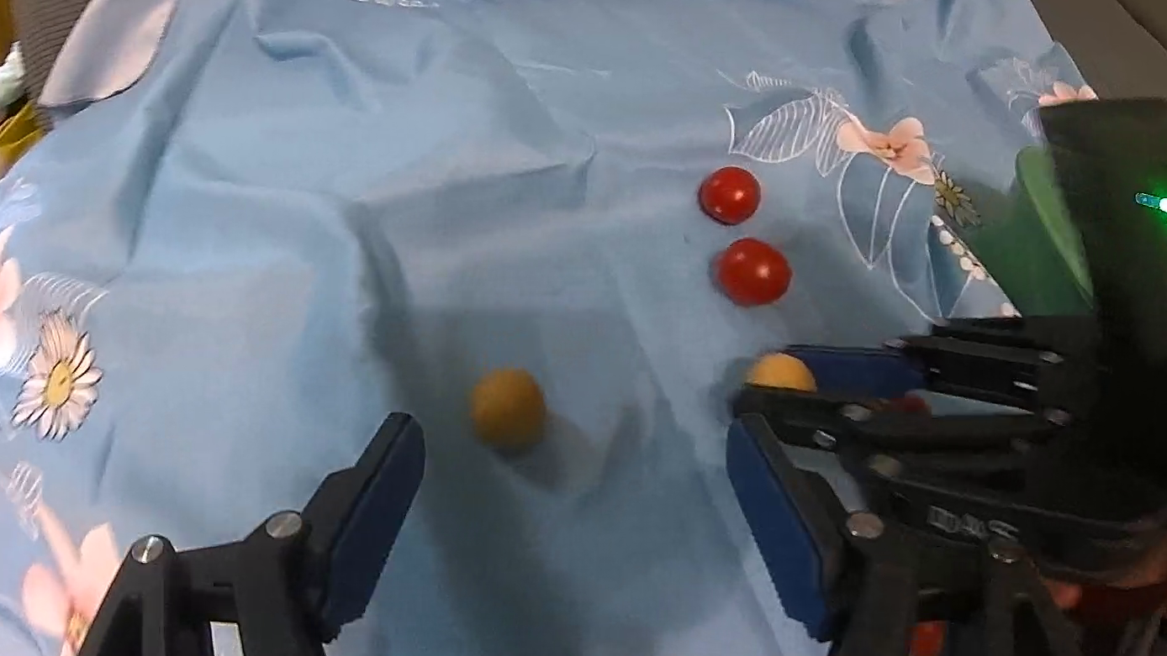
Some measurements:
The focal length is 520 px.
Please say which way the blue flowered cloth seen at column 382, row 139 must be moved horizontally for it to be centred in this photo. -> right
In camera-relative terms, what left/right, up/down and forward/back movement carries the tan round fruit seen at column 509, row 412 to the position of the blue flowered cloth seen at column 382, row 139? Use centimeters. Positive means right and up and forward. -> (-7, 11, 7)
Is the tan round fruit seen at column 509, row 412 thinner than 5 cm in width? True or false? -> True.
